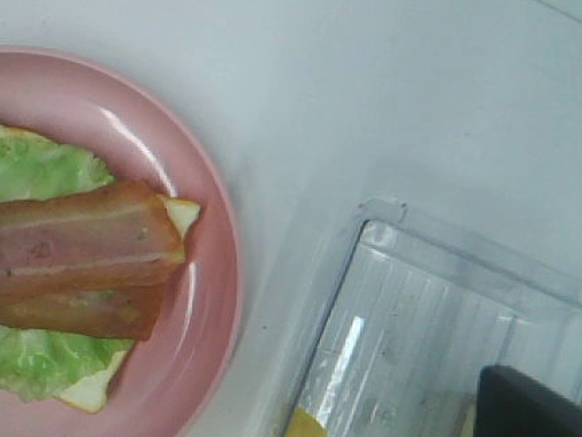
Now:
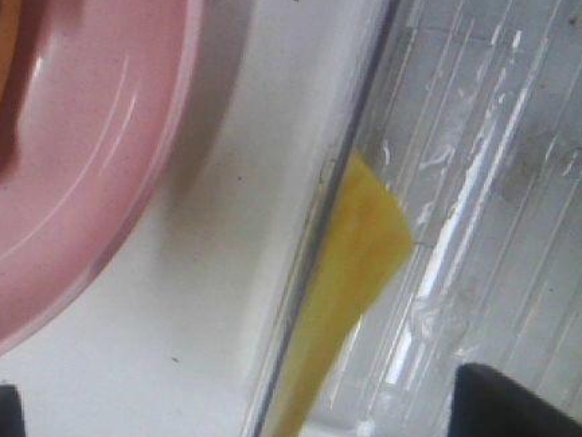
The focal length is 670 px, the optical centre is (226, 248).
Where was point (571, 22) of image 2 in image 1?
[383, 353]
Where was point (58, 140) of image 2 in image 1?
[144, 382]
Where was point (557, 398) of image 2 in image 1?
out of view
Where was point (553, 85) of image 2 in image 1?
[376, 381]
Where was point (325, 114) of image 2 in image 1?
[274, 382]
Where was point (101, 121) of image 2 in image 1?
[168, 375]
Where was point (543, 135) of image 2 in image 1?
[372, 403]
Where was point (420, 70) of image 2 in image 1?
[318, 367]
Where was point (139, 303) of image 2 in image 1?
out of view
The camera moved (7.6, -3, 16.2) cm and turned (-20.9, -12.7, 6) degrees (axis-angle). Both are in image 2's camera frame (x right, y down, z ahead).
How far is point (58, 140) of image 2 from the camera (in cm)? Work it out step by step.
Same point in image 1: (144, 382)
Lens distortion: small
Corrected for the turn = (144, 382) rotated by (20.9, 12.7, -6) degrees = (296, 134)
Disparity in x = 296 - 58 = 238 px
Pixels from centre = 296 - 226 = 70 px
Depth = (focal length · move right - pixels from centre · move ahead) / disparity = (670 · 7.6 - 70 · 16.2) / 238 = (5092 - 1134) / 238 = 3958 / 238 = 16.6 cm
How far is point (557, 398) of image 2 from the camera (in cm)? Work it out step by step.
Same point in image 1: out of view, so can't triangulate
Depth by eye ≈ 19.1 cm
